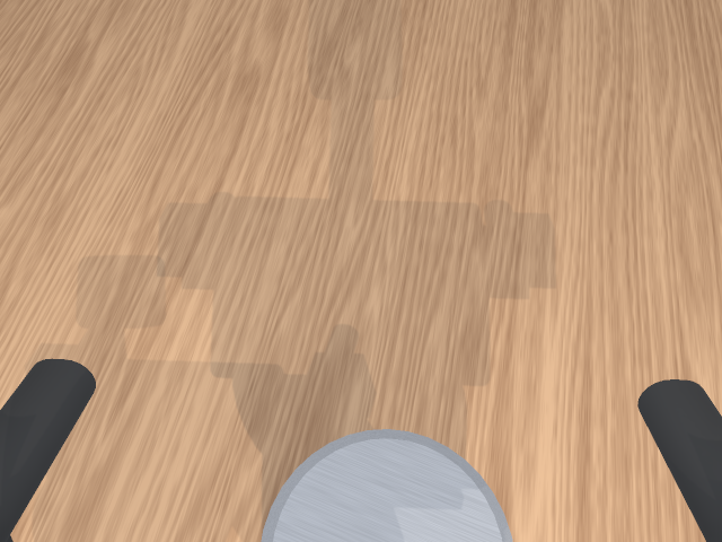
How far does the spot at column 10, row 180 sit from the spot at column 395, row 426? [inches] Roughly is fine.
Around 11 inches.
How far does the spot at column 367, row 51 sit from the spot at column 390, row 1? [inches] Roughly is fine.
Around 2 inches.
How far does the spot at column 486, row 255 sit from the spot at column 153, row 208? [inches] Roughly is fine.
Around 8 inches.
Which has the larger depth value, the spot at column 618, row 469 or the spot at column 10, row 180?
The spot at column 10, row 180.
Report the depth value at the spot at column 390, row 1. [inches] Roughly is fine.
Around 18 inches.
